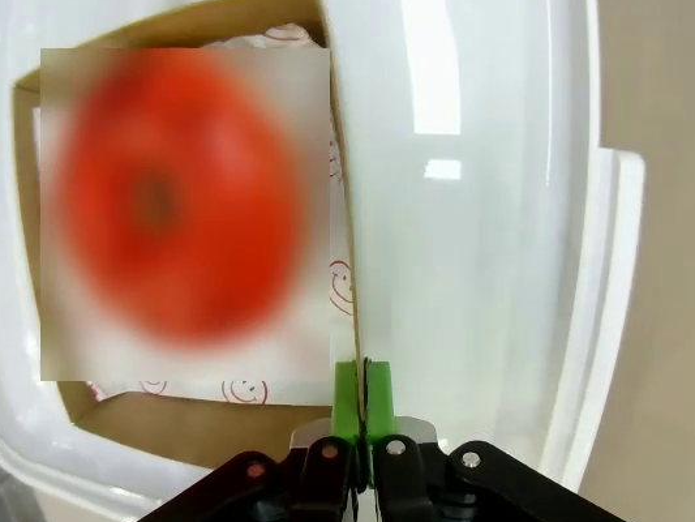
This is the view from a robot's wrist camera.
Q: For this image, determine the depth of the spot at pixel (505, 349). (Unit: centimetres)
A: roughly 16.3cm
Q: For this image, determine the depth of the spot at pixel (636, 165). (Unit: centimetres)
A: roughly 12.4cm
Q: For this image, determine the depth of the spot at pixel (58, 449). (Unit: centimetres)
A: roughly 21.2cm
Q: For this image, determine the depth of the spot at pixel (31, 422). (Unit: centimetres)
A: roughly 21.3cm
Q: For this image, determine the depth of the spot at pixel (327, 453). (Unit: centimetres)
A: roughly 9.9cm
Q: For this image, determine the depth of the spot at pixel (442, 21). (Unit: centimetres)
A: roughly 14.3cm
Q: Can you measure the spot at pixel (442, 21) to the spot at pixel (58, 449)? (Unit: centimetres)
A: roughly 27.5cm
